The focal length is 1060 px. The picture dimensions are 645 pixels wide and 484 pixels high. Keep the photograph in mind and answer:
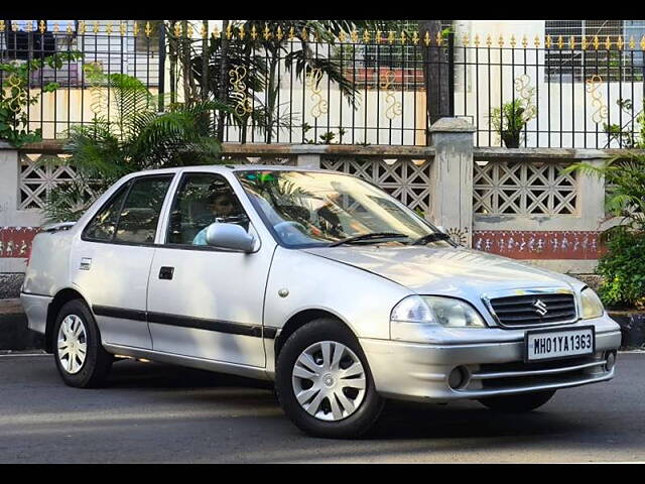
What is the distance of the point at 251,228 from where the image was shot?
6.57 m

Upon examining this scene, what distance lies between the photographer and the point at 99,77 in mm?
11008

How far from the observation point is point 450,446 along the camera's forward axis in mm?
5758

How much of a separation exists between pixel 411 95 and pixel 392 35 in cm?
339

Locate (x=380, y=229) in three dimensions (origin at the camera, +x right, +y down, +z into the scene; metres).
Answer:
(0.37, -0.08, 6.80)

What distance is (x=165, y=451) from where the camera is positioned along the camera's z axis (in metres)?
5.61

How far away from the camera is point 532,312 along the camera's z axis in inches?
227

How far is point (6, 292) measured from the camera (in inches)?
470

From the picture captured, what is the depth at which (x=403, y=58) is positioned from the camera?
1270cm

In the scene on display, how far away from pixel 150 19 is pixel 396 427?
27.9 ft

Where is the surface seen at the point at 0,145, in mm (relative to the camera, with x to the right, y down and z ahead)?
(-3656, -1093, 11984)

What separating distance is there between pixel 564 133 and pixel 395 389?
29.2ft

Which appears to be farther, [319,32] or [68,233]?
[319,32]

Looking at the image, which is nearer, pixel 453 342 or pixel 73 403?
pixel 453 342

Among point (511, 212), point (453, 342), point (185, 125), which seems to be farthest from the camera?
point (511, 212)

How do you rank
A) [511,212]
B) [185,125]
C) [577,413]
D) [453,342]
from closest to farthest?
1. [453,342]
2. [577,413]
3. [185,125]
4. [511,212]

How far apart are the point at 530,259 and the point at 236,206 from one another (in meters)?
6.70

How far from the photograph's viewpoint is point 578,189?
42.1ft

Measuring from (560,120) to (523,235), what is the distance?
4.85 ft

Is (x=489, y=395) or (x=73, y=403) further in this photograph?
(x=73, y=403)

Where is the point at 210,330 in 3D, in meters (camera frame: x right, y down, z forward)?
(-0.70, 0.55, 6.56)

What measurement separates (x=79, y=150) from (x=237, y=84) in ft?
8.98

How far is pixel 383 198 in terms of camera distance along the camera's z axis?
734 cm
